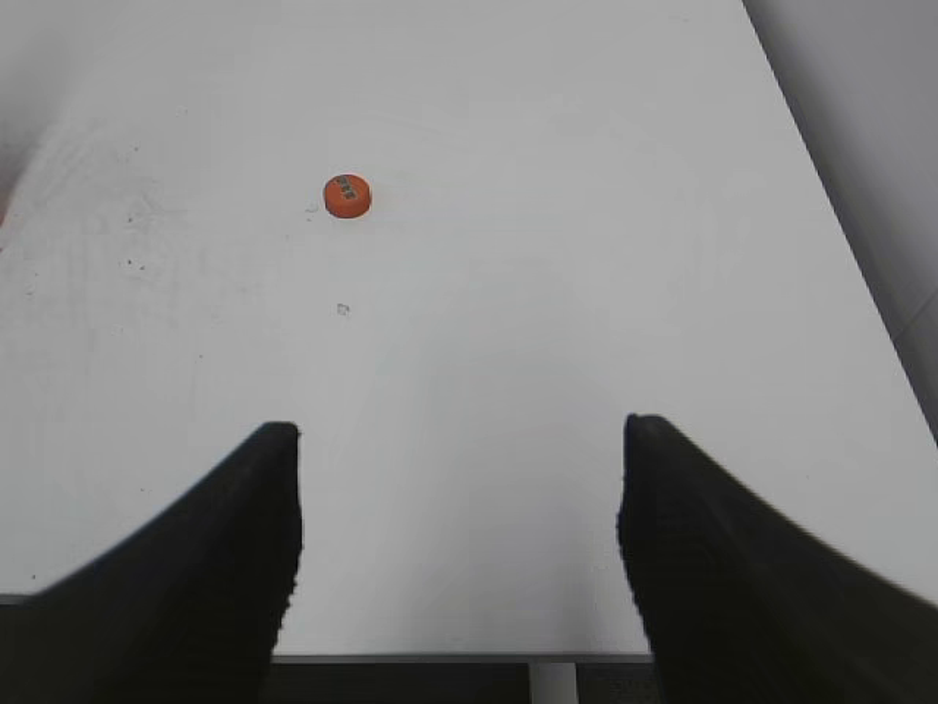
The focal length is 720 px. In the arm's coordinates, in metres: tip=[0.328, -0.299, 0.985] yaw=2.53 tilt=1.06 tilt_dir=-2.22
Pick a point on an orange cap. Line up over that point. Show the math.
Orange cap: pixel (346, 194)
Spot straight below the gripper: (420, 699)
Error right in the image ≈ -0.052 m
Error up in the image ≈ 0.280 m
Image right, in the arm's axes = (cos(yaw), sin(yaw)) = (cos(2.53), sin(2.53)) = (-0.819, 0.574)
Image up, in the arm's axes = (-sin(yaw), cos(yaw)) = (-0.574, -0.819)
Move = error right × image right + error up × image up = -0.052 × (-0.819, 0.574) + 0.280 × (-0.574, -0.819) = (-0.118, -0.259) m
Goal = tip + move = (0.328, -0.299) + (-0.118, -0.259) = (0.210, -0.558) m
Length of the move = √((-0.118)² + (-0.259)²) = 0.285 m
Lined up before the move (within 0.02 m)? 0.285 ≥ 0.02, so no
